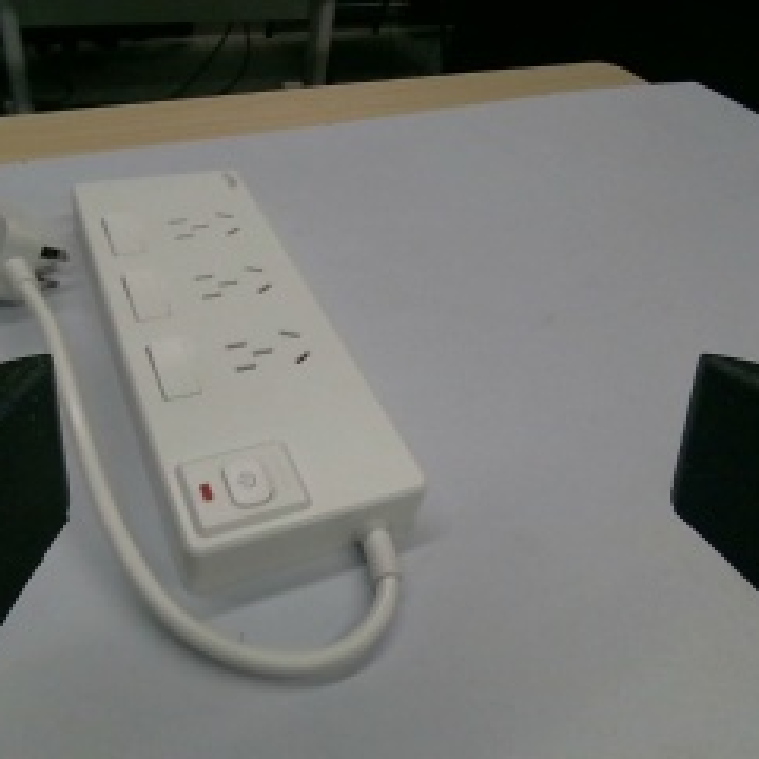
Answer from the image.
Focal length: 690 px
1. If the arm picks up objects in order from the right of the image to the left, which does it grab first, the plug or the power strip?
the power strip
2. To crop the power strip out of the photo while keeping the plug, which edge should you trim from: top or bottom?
bottom
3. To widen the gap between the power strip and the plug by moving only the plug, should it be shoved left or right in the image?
left
